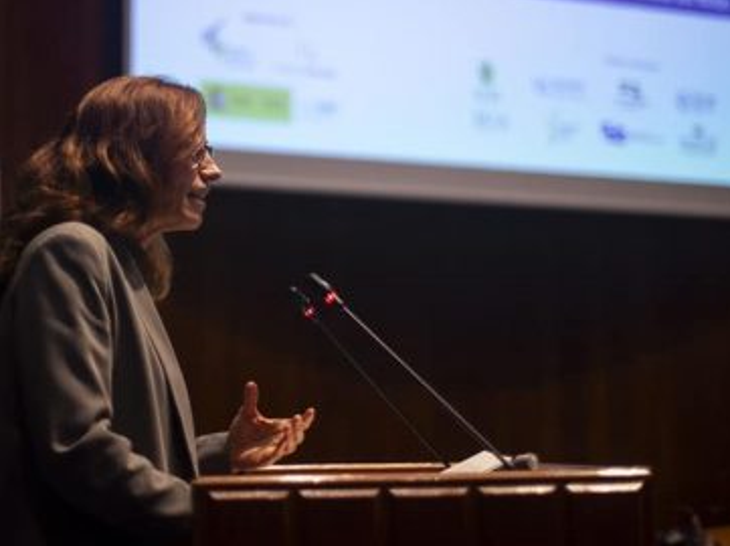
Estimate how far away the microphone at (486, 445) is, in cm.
237.3
